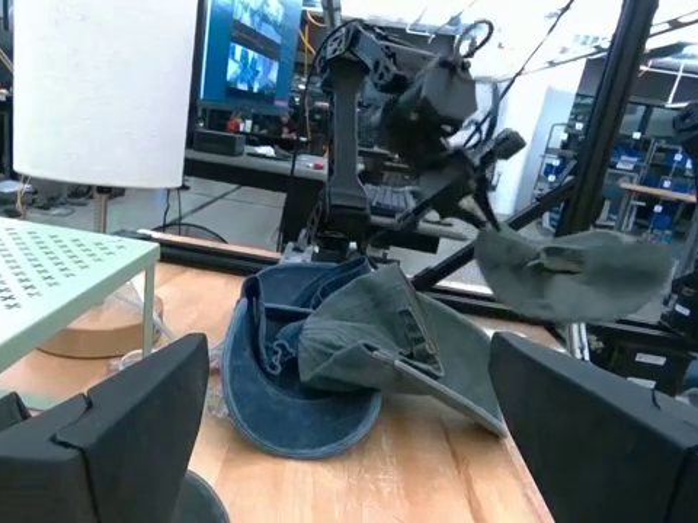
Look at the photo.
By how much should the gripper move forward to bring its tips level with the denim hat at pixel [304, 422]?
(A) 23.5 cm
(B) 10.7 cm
A
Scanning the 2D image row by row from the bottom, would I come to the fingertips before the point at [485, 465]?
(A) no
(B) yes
A
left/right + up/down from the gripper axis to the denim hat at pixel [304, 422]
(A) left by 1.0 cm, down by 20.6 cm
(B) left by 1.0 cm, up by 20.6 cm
A
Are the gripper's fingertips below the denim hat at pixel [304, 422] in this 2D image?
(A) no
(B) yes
A
